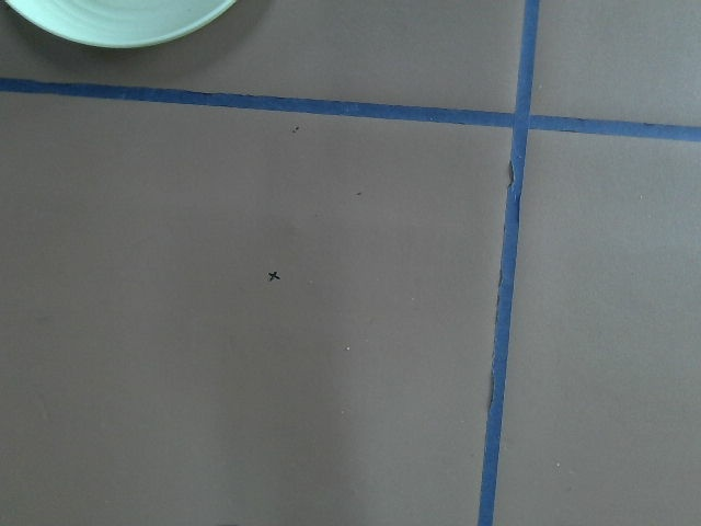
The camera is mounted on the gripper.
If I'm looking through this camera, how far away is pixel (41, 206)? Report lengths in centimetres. 37 centimetres
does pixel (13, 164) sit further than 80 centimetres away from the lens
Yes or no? no
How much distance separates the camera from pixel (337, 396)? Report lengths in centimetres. 37 centimetres
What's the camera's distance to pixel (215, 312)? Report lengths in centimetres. 37 centimetres
